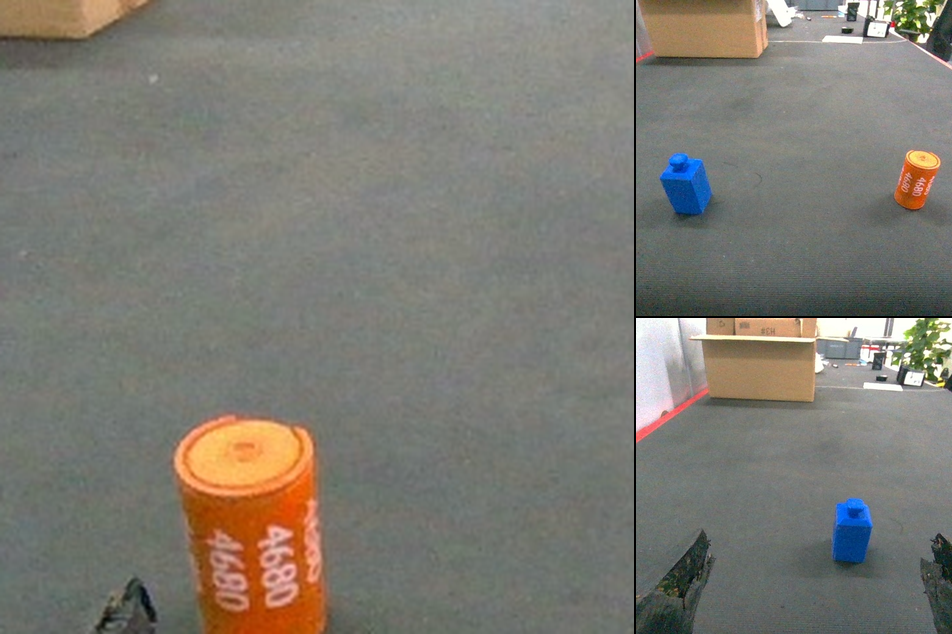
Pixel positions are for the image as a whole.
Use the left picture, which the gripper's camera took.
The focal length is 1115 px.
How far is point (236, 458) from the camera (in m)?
0.372
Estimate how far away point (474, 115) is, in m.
0.978
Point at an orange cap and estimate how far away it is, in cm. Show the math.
Location: (250, 543)
Endpoints: (192, 551), (319, 531)
Apparent size = √((319 - 192)² + (551 - 531)²) = 129 px
Real size ≈ 4.2 cm
Distance from the camera = focal length · real size / apparent size = 1115 · 4.2 / 129 = 36.3 cm
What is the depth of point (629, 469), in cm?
51.2
